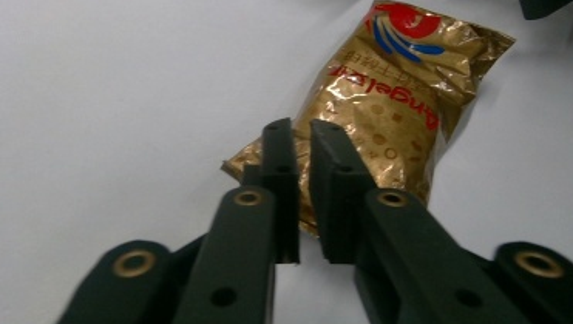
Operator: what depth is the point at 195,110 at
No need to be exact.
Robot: 20 cm.
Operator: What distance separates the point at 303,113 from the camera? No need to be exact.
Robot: 17 cm.
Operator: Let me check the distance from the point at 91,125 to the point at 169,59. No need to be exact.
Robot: 7 cm.
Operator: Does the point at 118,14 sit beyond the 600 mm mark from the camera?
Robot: No.
